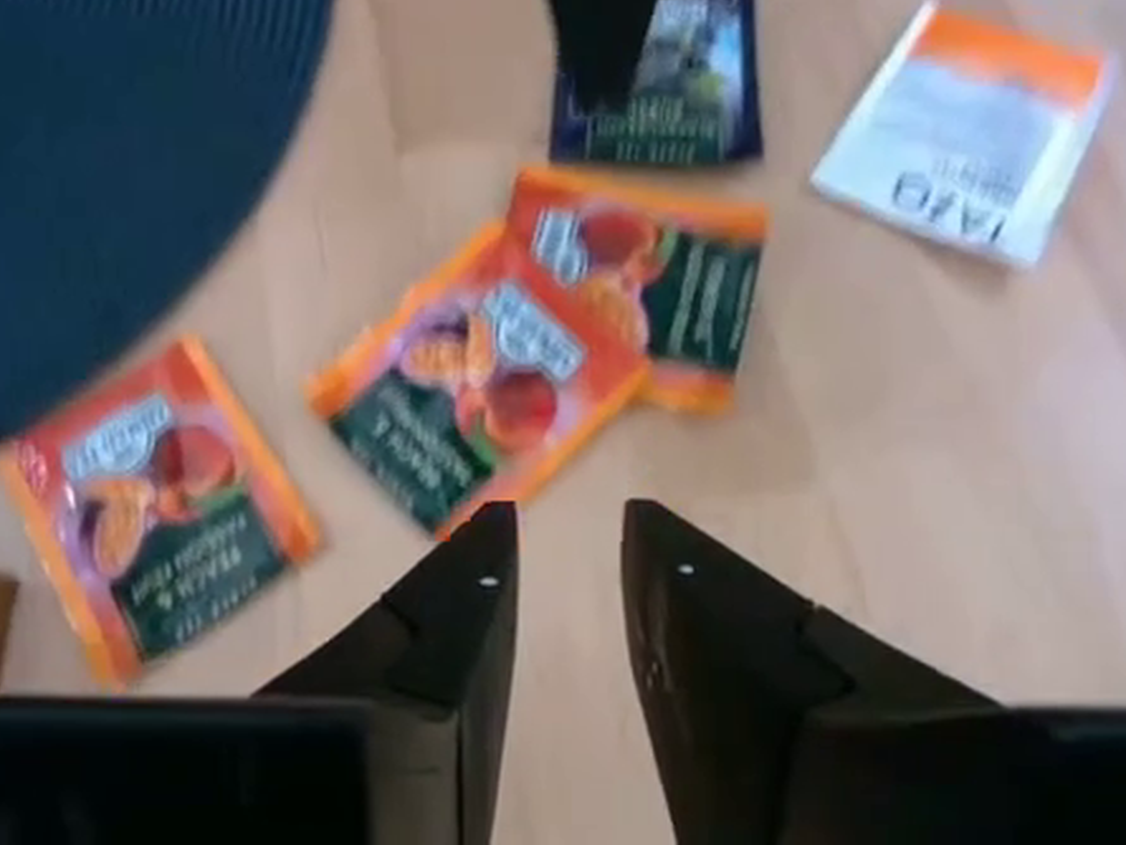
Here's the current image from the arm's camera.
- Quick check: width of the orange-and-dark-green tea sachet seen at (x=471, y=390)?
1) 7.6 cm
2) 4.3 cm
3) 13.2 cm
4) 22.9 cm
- 1
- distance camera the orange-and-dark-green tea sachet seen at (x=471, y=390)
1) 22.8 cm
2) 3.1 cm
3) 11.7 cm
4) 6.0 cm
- 1
